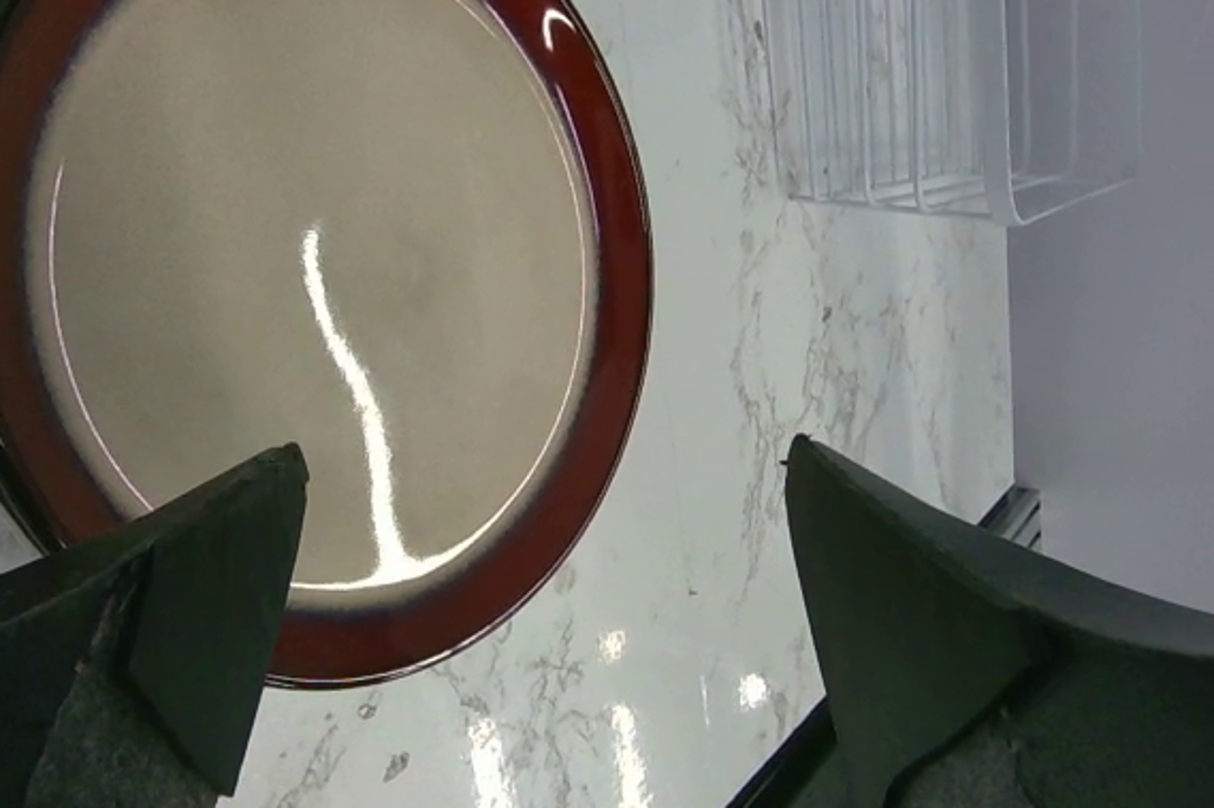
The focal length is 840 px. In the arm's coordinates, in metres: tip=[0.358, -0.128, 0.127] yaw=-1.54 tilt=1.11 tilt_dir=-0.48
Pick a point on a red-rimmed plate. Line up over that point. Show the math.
Red-rimmed plate: pixel (284, 165)
Spot straight below the gripper: (307, 435)
Gap right in the image ≈ -0.009 m
Gap up in the image ≈ 0.066 m
Image right, in the arm's axes = (cos(yaw), sin(yaw)) = (cos(-1.54), sin(-1.54)) = (0.031, -1.000)
Image up, in the arm's axes = (-sin(yaw), cos(yaw)) = (1.000, 0.031)
Move = gap right × image right + gap up × image up = -0.009 × (0.031, -1.000) + 0.066 × (1.000, 0.031) = (0.066, 0.011) m
New position = tip + move = (0.358, -0.128) + (0.066, 0.011) = (0.424, -0.117) m
Distance to move = √(0.066² + 0.011²) = 0.067 m
Already lined up (within 0.02 m)? 0.067 ≥ 0.02, so no
